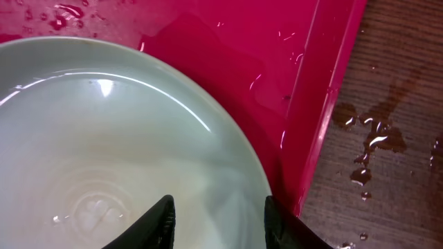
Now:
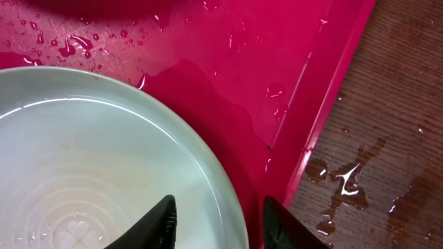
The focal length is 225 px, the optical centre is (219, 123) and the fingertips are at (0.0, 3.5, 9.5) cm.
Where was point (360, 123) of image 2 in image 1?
[389, 55]
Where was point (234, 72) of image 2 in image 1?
[239, 19]
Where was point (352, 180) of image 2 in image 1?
[386, 121]
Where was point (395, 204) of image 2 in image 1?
[438, 141]
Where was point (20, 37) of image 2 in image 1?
[8, 16]
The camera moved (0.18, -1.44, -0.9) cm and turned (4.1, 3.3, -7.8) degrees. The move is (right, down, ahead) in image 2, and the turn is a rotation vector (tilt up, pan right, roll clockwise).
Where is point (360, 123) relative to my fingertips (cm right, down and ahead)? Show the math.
In image 1: (389, 55)
Lens distortion: small
Corrected for the turn = (389, 55) rotated by (-4.1, -3.3, 7.8) degrees = (373, 96)
Shift in y = 96 - 123 = -27 px
Pixels from centre = 96 - 123 = -27 px
Depth = (focal length × move down - pixels from centre × move ahead) / shift = (225 × (-1.44) - (-27) × (-0.9)) / (-27) = (-324 - 24.3) / (-27) = -348.3 / (-27) = 12.9 cm
Right of the camera = (x - centre x) × depth / focal length = (360 - 219) × 12.9 / 225 = 8.1 cm
Down from the camera = (y - centre y) × depth / focal length = (123 - 123) × 12.9 / 225 = 0.0 cm
Offset = (right, down, depth) - fingertips = (8.1, 0.0, 12.9) - (0.0, 3.5, 9.5) = (8.1, -3.5, 3.4) cm
Between the fingers? no
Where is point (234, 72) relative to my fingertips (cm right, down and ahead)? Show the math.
In image 1: (239, 19)
Lens distortion: small
Corrected for the turn = (239, 19) rotated by (-4.1, -3.3, 7.8) degrees = (238, 41)
Shift in y = 41 - 72 = -31 px
Pixels from centre = 41 - 123 = -82 px
Depth = (focal length × move down - pixels from centre × move ahead) / shift = (225 × (-1.44) - (-82) × (-0.9)) / (-31) = (-324 - 73.8) / (-31) = -397.8 / (-31) = 12.8 cm
Right of the camera = (x - centre x) × depth / focal length = (234 - 219) × 12.8 / 225 = 0.9 cm
Down from the camera = (y - centre y) × depth / focal length = (72 - 123) × 12.8 / 225 = -2.9 cm
Offset = (right, down, depth) - fingertips = (0.9, -2.9, 12.8) - (0.0, 3.5, 9.5) = (0.9, -6.4, 3.3) cm
Between the fingers? no
